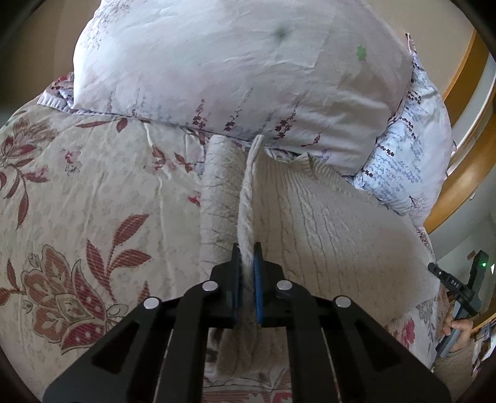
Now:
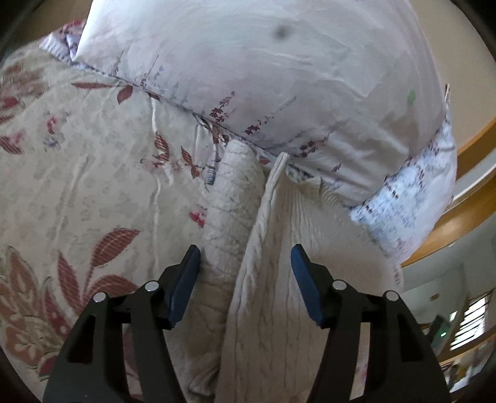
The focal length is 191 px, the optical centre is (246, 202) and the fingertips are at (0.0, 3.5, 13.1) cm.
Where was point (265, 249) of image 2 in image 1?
[254, 208]
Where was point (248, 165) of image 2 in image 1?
[227, 150]
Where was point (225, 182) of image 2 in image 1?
[210, 166]
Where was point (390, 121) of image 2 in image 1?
[348, 81]
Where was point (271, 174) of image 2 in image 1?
[249, 153]
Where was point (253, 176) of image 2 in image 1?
[233, 157]
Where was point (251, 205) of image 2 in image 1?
[236, 179]
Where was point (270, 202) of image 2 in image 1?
[251, 172]
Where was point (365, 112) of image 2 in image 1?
[318, 80]
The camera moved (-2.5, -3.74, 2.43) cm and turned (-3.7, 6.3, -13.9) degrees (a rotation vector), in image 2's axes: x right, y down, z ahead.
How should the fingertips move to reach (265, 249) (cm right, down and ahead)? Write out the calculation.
In image 1: (254, 208)
Lens distortion: small
Without the rotation = (254, 208) rotated by (3.7, -6.3, 13.9) degrees = (233, 195)
Parallax in y = 195 − 249 = -54 px
Pixels from centre = 195 − 202 = -7 px
Depth = (focal length × move down − pixels from centre × move ahead) / parallax = (191 × (-3.74) − (-7) × 2.43) / (-54) = (-714.34 − (-17.01)) / (-54) = -697.33 / (-54) = 12.9 cm
Right of the camera = (x − centre x) × depth / focal length = (265 − 246) × 12.9 / 191 = 1.3 cm
Down from the camera = (y − centre y) × depth / focal length = (249 − 202) × 12.9 / 191 = 3.2 cm
Offset = (right, down, depth) − fingertips = (1.3, 3.2, 12.9) − (0.0, 3.5, 13.1) = (1.3, -0.3, -0.2) cm
Between the fingers? yes
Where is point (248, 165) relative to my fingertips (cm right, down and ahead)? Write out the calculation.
In image 1: (227, 150)
Lens distortion: small
Without the rotation = (227, 150) rotated by (3.7, -6.3, 13.9) degrees = (220, 130)
Parallax in y = 130 − 165 = -35 px
Pixels from centre = 130 − 202 = -72 px
Depth = (focal length × move down − pixels from centre × move ahead) / parallax = (191 × (-3.74) − (-72) × 2.43) / (-35) = (-714.34 − (-174.96)) / (-35) = -539.38 / (-35) = 15.4 cm
Right of the camera = (x − centre x) × depth / focal length = (248 − 246) × 15.4 / 191 = 0.2 cm
Down from the camera = (y − centre y) × depth / focal length = (165 − 202) × 15.4 / 191 = -3.0 cm
Offset = (right, down, depth) − fingertips = (0.2, -3.0, 15.4) − (0.0, 3.5, 13.1) = (0.2, -6.5, 2.3) cm
Between the fingers? no
